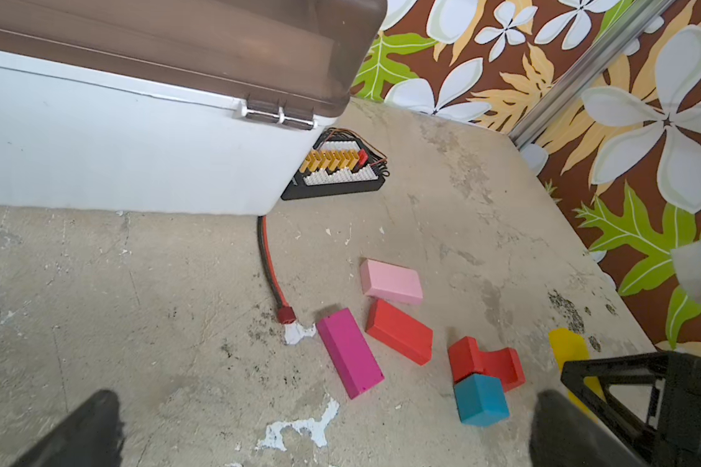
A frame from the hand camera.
### Setting something down next to the pink bar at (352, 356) but not between the pink bar and the blue cube at (480, 397), which side of the pink bar should it go, right or left?
Left

### If a tool sweeps the pink bar leftward in the camera image, does the pink bar get closer to the blue cube at (480, 397)?
No

